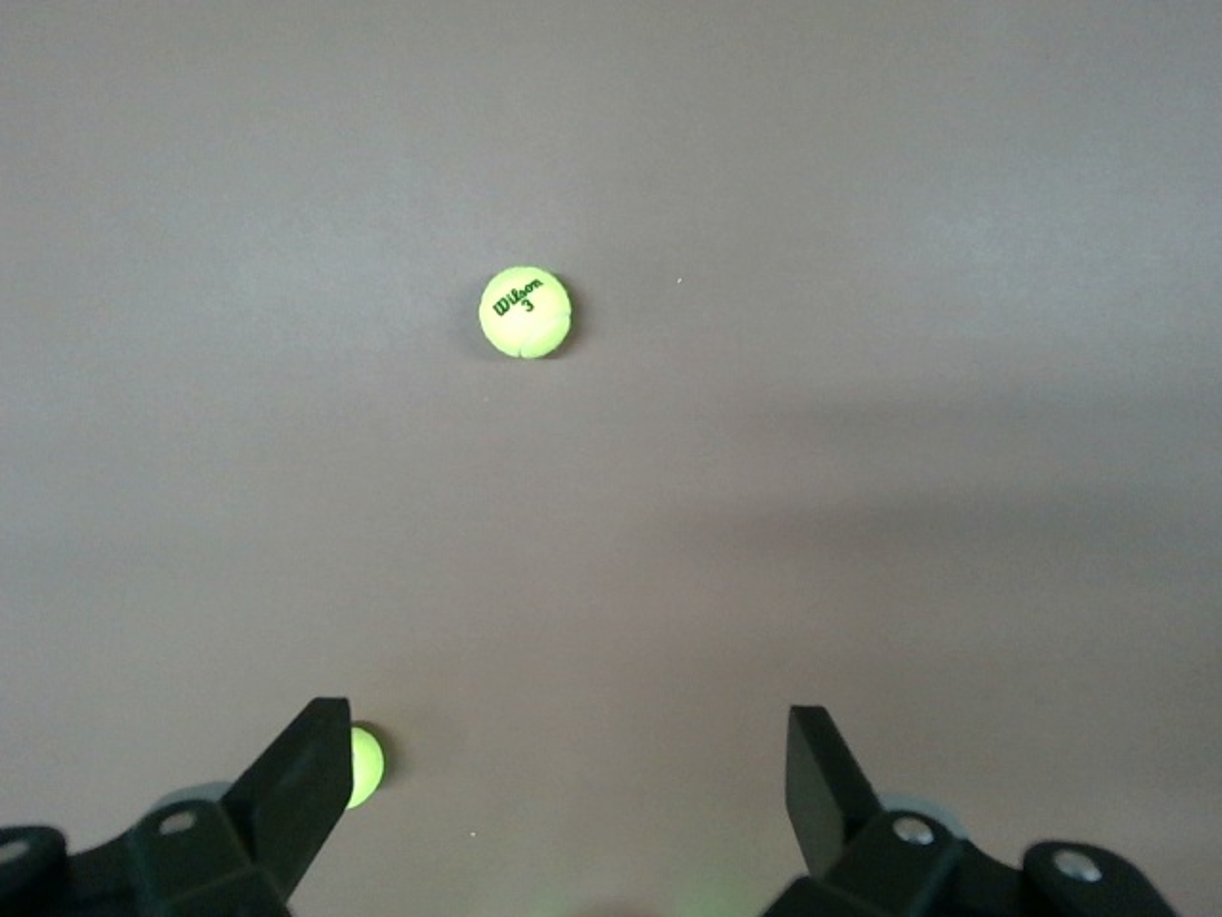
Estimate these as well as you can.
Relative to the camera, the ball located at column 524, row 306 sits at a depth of 53.6 centimetres.
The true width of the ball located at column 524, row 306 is 6.6 centimetres.
